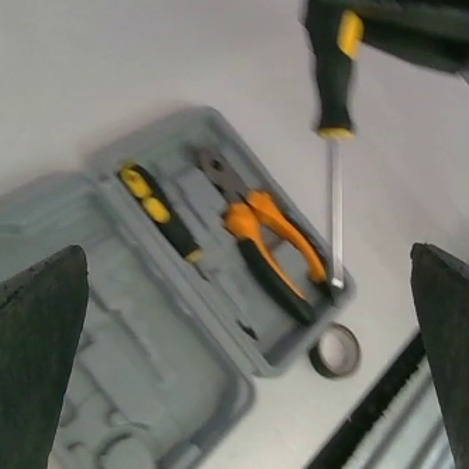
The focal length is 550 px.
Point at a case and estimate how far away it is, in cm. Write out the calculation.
Position in the image: (165, 365)
Edge pixels: (63, 173), (240, 417)
Span in pixels = √((240 − 63)² + (417 − 173)²) = 301 px
Physical span ≈ 20.4 cm
Distance from the camera = focal length × physical span ÷ span in pixels = 550 × 20.4 ÷ 301 = 37.3 cm
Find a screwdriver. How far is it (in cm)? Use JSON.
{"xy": [334, 28], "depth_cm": 23.7}
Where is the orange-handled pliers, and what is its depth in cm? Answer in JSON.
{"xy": [254, 210], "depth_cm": 43.7}
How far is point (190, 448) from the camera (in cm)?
33.8
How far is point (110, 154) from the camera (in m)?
0.42
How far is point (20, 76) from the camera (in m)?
0.41
